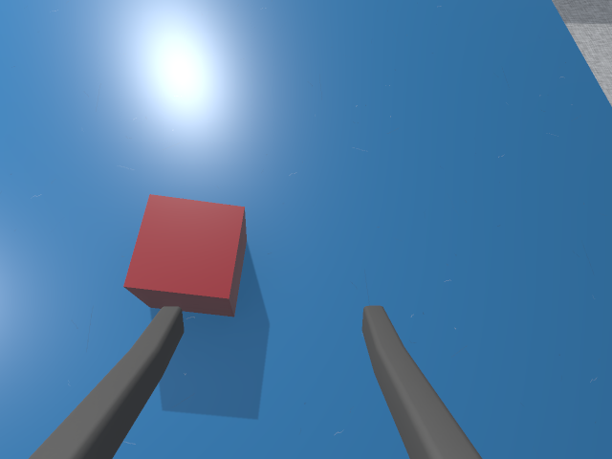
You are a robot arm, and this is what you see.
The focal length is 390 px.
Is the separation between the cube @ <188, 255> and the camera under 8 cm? no
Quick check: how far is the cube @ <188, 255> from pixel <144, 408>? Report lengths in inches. 3.4
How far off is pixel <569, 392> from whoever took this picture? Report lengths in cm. 22.9
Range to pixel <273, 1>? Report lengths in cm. 32.7
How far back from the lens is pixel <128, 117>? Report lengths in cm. 26.6
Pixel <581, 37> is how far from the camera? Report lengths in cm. 178.3
